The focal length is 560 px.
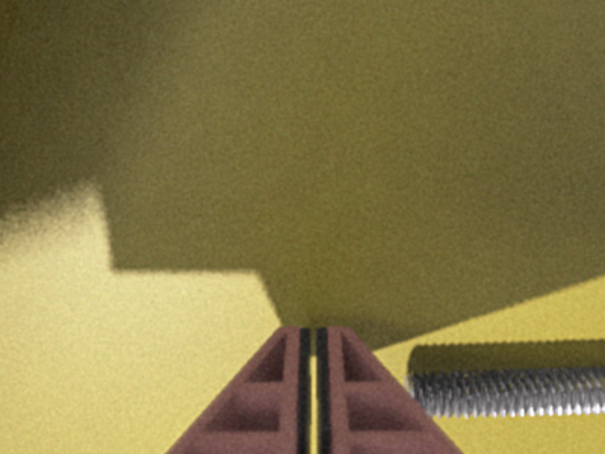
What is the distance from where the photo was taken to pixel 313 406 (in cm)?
10.8

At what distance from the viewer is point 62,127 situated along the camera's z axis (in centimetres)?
8.7

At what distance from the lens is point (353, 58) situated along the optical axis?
8.2 centimetres

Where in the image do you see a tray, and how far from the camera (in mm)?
[307,156], 88 mm

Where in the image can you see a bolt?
(584, 389)

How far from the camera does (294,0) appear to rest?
3.11 inches

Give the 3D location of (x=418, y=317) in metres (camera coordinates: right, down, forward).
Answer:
(0.020, 0.016, 0.100)

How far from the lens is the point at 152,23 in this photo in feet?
0.264

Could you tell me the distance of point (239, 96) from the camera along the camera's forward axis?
85 mm

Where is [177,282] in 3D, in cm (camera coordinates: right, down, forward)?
(-2.1, 0.9, 9.8)

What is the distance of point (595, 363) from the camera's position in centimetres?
10.3

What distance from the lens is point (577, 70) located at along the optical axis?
82 millimetres
